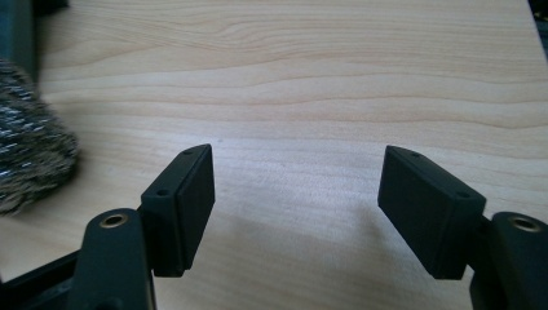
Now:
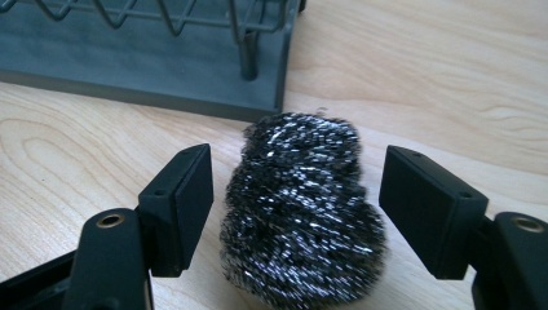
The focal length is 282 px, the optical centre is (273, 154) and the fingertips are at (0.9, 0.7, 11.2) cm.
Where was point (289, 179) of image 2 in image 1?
out of view
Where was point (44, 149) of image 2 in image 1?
out of view
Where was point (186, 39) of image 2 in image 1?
out of view
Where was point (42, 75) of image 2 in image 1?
out of view
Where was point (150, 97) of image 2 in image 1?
out of view
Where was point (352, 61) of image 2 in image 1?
[110, 29]
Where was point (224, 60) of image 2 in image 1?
out of view
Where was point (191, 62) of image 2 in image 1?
out of view
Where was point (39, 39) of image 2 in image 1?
out of view
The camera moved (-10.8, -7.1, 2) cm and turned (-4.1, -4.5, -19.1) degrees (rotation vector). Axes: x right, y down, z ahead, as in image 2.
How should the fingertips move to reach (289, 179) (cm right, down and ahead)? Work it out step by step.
In image 1: out of view, so can't triangulate
Depth ≈ 9.1 cm
Right of the camera = (x − centre x) × depth ÷ focal length = (289 − 273) × 9.1 ÷ 282 = 0.5 cm
Down from the camera = (y − centre y) × depth ÷ focal length = (179 − 154) × 9.1 ÷ 282 = 0.8 cm
From the fingertips = (right, down, depth) − fingertips = (0.5, 0.8, 9.1) − (0.9, 0.7, 11.2) = (-0.4, 0.1, -2.1) cm
Between the fingers? yes
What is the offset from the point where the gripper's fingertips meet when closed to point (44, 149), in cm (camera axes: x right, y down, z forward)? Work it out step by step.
In image 1: out of view, so can't triangulate
Depth ≈ 14.4 cm
Right of the camera = (x − centre x) × depth ÷ focal length = (44 − 273) × 14.4 ÷ 282 = -11.7 cm
Down from the camera = (y − centre y) × depth ÷ focal length = (149 − 154) × 14.4 ÷ 282 = -0.3 cm
From the fingertips = (right, down, depth) − fingertips = (-11.7, -0.3, 14.4) − (0.9, 0.7, 11.2) = (-12.6, -1.0, 3.2) cm
Between the fingers? no
